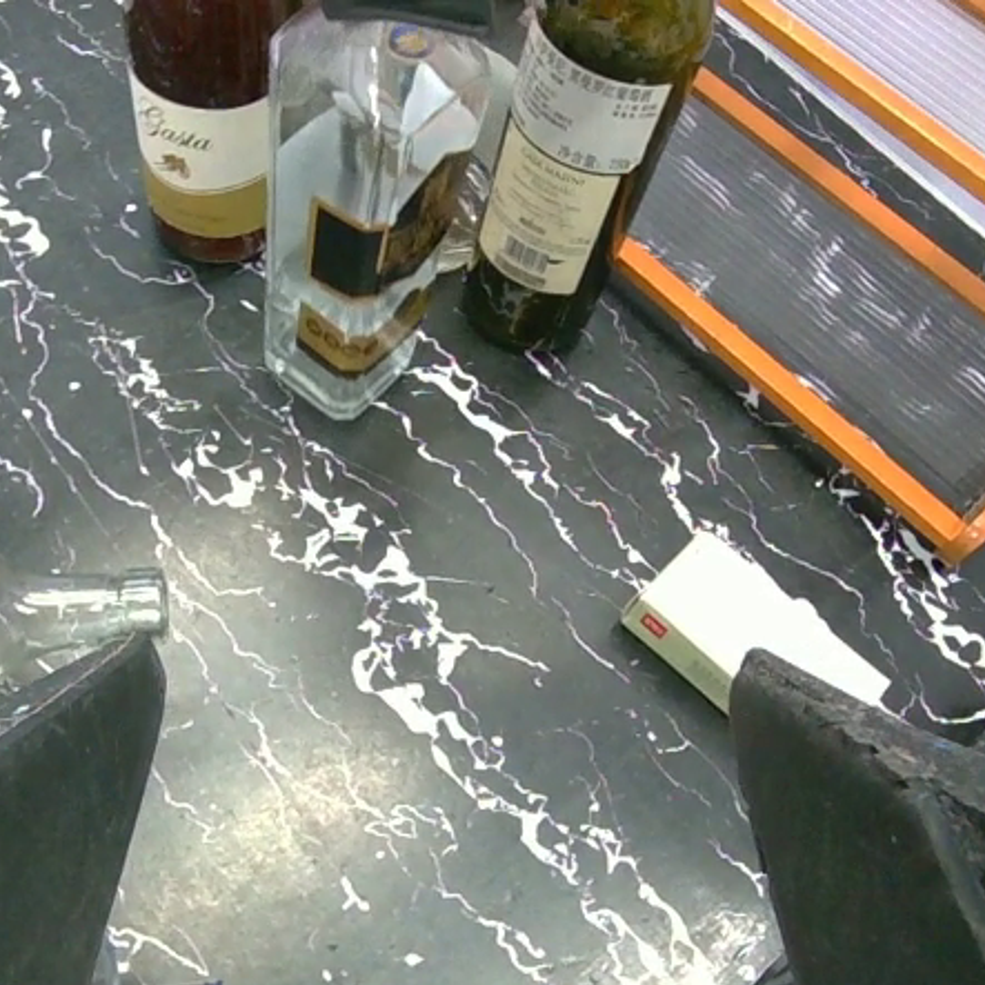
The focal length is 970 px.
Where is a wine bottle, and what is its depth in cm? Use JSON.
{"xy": [612, 50], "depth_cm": 38.2}
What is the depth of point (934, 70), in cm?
48.8
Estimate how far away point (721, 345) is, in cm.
53.6
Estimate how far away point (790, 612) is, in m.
0.449
